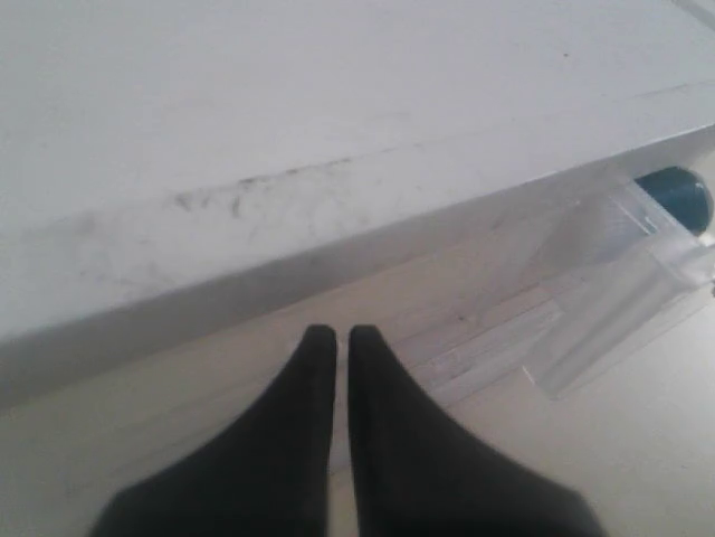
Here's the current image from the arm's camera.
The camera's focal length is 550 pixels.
what depth is the point at 466,235 at
Report lengths in cm. Roughly is fine. Return JSON.
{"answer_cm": 14}
Pick the farther one: the point at 132,210 or the point at 127,99. Return JSON.
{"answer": "point at 127,99"}
Camera-wise, the point at 668,56 or the point at 41,124, which is closer? Return JSON.
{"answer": "point at 41,124"}
